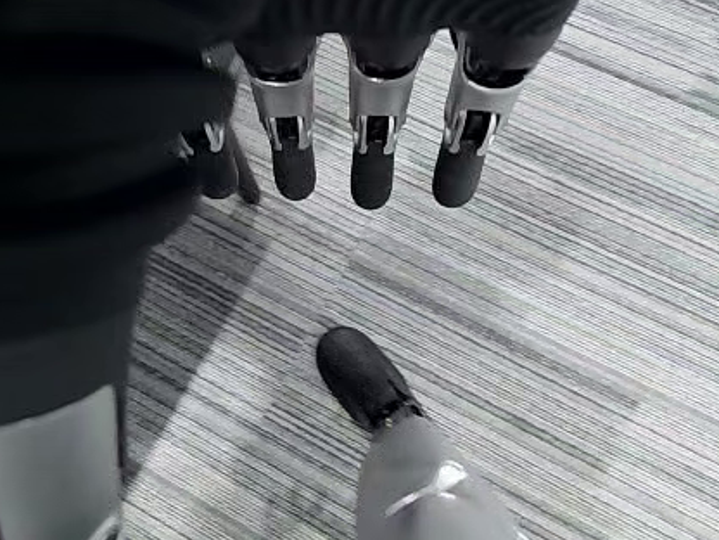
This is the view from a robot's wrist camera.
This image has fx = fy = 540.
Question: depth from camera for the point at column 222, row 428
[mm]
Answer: Close to 562 mm.

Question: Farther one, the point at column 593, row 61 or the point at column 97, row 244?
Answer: The point at column 593, row 61 is farther.

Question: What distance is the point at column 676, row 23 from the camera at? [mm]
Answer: Close to 677 mm.

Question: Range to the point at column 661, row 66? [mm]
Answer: Close to 665 mm.

